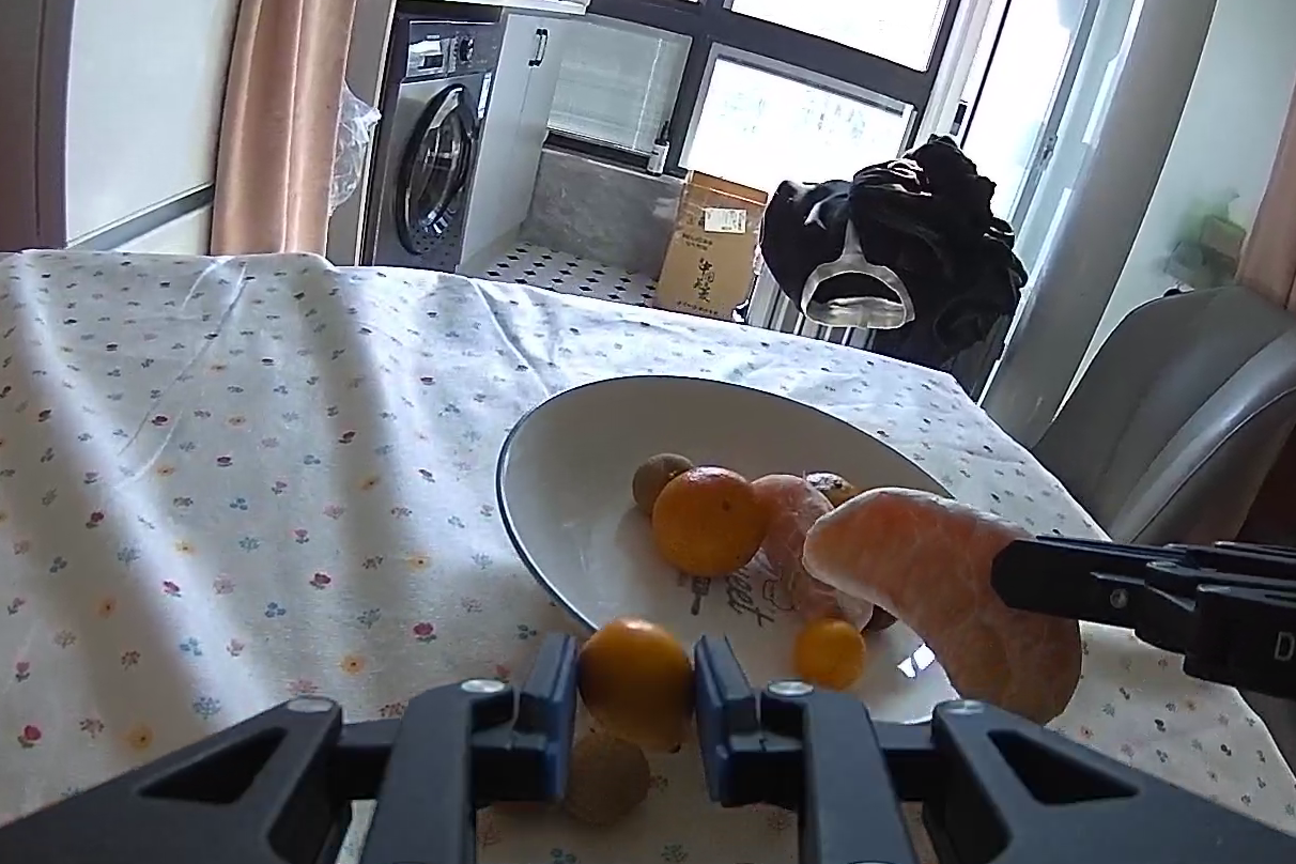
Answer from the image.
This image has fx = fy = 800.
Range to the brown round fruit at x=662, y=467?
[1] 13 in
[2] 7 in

1

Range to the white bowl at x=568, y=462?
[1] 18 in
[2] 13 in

2

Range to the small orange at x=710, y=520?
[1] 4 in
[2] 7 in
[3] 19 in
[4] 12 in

4

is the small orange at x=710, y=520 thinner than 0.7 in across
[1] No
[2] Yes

1

